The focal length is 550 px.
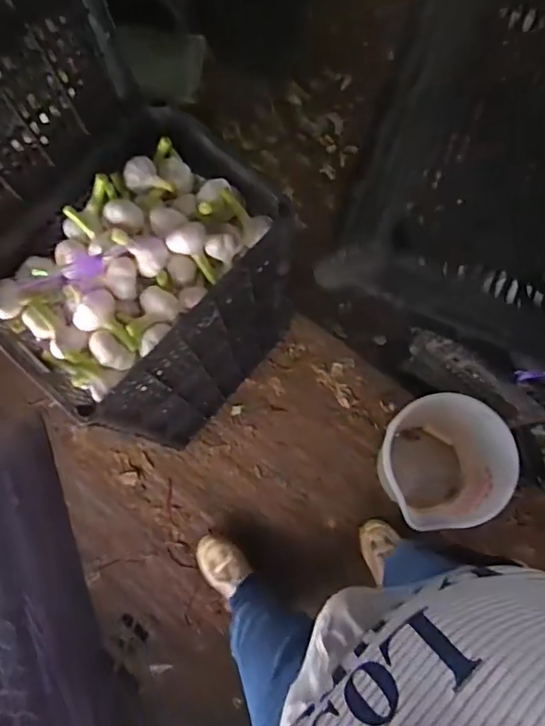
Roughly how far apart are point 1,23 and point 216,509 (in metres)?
1.088

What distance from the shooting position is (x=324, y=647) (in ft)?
1.651

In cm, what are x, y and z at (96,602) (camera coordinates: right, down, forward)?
(-40.8, 55.7, 126.9)

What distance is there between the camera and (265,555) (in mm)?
1359

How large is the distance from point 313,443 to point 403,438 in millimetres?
228

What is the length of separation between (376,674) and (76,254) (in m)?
0.743

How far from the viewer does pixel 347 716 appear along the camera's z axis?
9.70 inches

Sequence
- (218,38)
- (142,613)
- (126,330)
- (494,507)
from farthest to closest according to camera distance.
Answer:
1. (218,38)
2. (142,613)
3. (494,507)
4. (126,330)

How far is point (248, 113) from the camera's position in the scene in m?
1.840

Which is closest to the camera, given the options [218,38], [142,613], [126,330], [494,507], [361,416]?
[126,330]

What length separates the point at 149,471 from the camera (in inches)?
54.71

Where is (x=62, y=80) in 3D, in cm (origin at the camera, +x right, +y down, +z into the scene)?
(-28.6, -38.5, 74.6)

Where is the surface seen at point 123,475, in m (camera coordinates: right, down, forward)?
(-0.374, 0.283, 1.378)

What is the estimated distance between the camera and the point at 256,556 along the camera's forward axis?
1.361m

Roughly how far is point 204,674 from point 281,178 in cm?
144.4

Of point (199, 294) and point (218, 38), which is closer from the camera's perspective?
point (199, 294)

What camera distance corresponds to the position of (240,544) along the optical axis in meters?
1.368

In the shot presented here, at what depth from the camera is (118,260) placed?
0.819m

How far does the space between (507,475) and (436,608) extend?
38.08 inches

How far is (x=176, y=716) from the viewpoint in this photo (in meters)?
1.243

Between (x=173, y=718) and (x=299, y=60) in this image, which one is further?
(x=299, y=60)

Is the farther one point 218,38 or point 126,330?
point 218,38

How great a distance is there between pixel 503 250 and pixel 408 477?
1.912 ft
